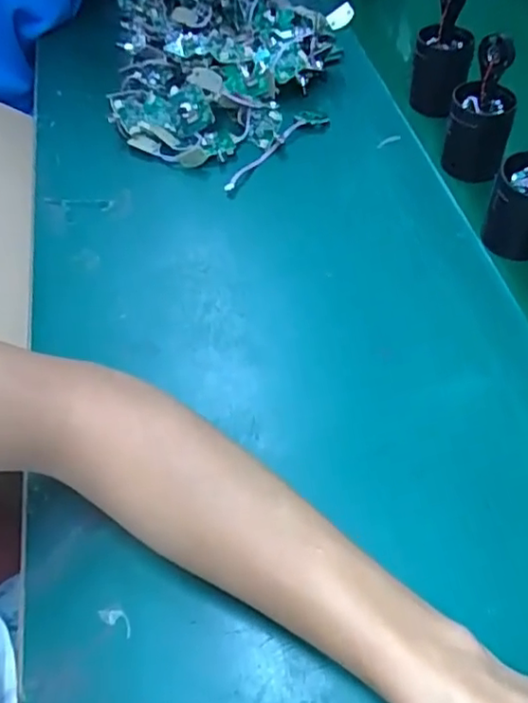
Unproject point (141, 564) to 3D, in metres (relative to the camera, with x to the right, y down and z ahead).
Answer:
(-0.065, 0.116, 0.332)

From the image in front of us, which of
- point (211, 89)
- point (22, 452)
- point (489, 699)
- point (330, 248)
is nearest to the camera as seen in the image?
point (489, 699)

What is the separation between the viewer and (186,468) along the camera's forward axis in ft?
0.962

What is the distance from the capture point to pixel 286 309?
0.438 meters

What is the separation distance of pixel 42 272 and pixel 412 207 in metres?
0.298

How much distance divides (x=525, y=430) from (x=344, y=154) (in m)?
0.309

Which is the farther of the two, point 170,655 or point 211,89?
point 211,89

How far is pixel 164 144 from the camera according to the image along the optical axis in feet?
1.807

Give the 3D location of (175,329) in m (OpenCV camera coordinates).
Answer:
(-0.060, -0.016, 0.431)

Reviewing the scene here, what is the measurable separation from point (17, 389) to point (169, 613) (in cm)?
13.8

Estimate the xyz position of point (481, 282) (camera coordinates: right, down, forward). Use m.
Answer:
(0.169, -0.053, 0.448)

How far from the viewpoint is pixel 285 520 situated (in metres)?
0.286

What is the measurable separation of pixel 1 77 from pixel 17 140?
0.310ft

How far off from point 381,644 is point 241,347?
0.224 m

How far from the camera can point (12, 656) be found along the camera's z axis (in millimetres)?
444

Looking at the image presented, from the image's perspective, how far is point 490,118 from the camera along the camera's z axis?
0.477 m

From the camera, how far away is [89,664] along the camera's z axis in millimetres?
304

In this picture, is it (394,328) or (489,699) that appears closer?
(489,699)

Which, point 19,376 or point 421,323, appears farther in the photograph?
point 421,323

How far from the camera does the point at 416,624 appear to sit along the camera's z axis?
0.861ft

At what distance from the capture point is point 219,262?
46.7 centimetres

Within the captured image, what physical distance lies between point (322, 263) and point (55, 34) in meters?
0.443

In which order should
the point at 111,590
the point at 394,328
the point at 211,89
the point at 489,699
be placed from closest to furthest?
the point at 489,699 → the point at 111,590 → the point at 394,328 → the point at 211,89
